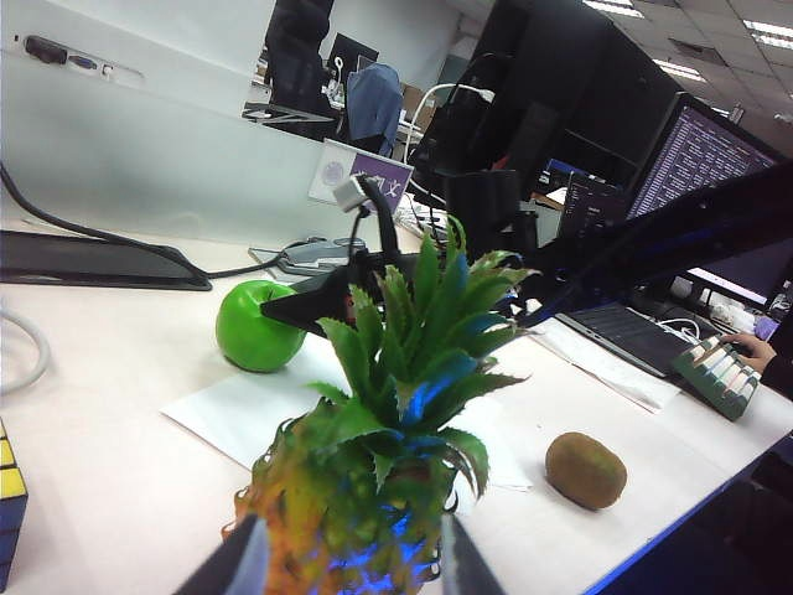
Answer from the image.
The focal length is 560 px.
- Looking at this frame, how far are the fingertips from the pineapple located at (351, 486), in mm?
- 144 mm
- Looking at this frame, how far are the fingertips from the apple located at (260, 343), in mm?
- 398 mm
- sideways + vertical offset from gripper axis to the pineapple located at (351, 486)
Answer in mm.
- left: 15 mm; down: 101 mm
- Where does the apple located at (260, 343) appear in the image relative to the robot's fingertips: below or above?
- above
